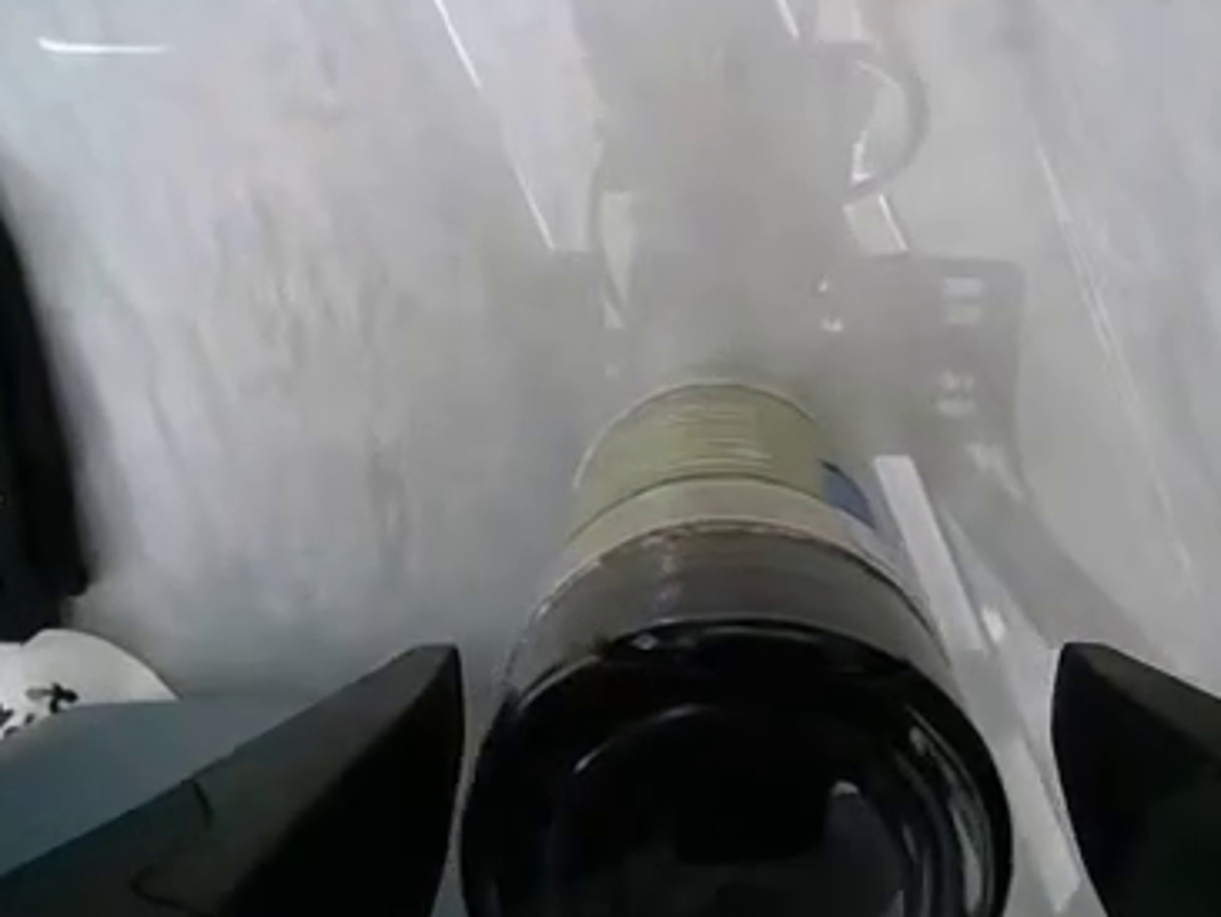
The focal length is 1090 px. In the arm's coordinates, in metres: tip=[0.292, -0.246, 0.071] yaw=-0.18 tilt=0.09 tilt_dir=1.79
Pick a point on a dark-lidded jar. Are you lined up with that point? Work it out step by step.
Dark-lidded jar: at (714, 503)
Where the gripper would land: (770, 701)
Error right in the image ≈ -0.005 m
Error up in the image ≈ 0.018 m
Image right, in the arm's axes = (cos(yaw), sin(yaw)) = (cos(-0.18), sin(-0.18)) = (0.984, -0.179)
Image up, in the arm's axes = (-sin(yaw), cos(yaw)) = (0.179, 0.984)
Move = error right · image right + error up · image up = -0.005 · (0.984, -0.179) + 0.018 · (0.179, 0.984) = (-0.002, 0.019) m
Target = tip + move = (0.292, -0.246) + (-0.002, 0.019) = (0.290, -0.227) m
Distance to move = √((-0.002)² + 0.019²) = 0.019 m
Lined up (within 0.02 m)? 0.019 < 0.02, so yes
